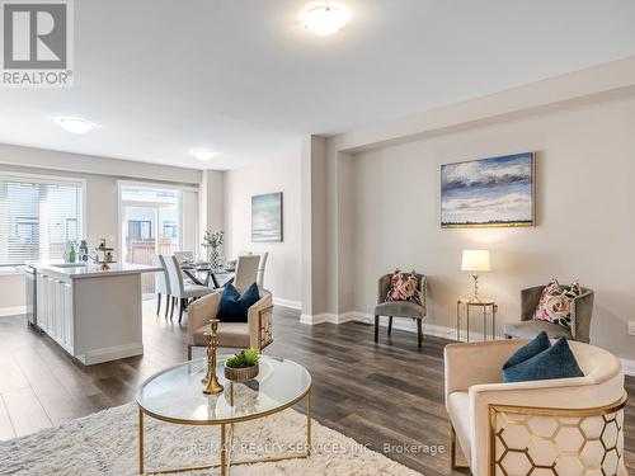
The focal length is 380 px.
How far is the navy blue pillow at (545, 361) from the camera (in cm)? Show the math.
Edge pixels: (502, 375), (581, 369)
Actual span ≈ 32.7 cm
Span in pixels = √((581 - 502)² + (375 - 369)²) = 79 px
Distance from the camera = focal length · actual span / span in pixels = 380 · 32.7 / 79 = 157.3 cm
